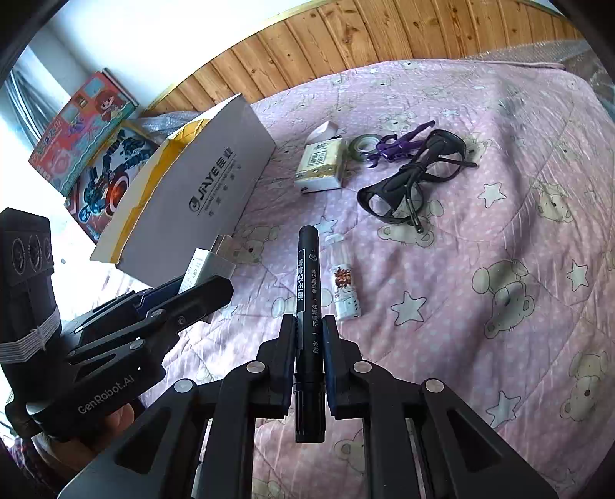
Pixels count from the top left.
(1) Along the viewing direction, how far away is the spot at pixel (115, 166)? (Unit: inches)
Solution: 24.7in.
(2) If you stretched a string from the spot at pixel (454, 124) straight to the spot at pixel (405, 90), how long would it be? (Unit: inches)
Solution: 6.1in.
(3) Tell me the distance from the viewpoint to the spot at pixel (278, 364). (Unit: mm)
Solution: 79mm.
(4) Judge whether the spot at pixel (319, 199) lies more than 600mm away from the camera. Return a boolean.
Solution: False
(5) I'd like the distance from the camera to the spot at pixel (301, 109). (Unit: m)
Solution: 0.424m.
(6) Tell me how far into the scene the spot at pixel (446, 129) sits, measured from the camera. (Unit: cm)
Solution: 23.2cm.
